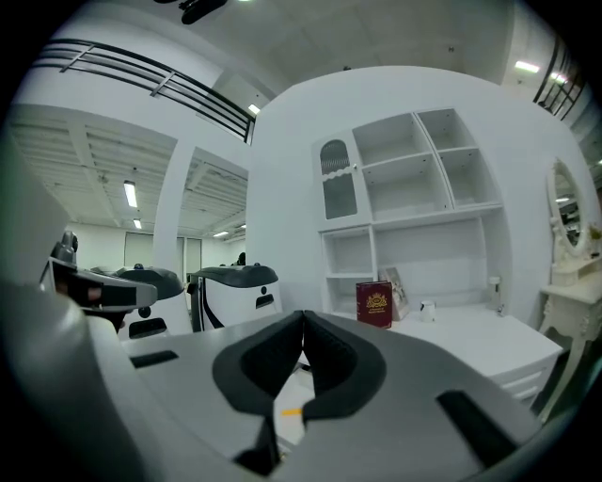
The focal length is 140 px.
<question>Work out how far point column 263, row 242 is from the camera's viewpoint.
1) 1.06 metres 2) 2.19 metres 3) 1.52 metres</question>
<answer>3) 1.52 metres</answer>
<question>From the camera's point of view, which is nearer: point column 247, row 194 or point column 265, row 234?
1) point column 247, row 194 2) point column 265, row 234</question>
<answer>2) point column 265, row 234</answer>
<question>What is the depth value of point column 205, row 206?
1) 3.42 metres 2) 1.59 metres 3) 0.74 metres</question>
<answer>1) 3.42 metres</answer>
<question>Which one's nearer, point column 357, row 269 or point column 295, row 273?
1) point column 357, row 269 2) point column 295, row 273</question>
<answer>1) point column 357, row 269</answer>
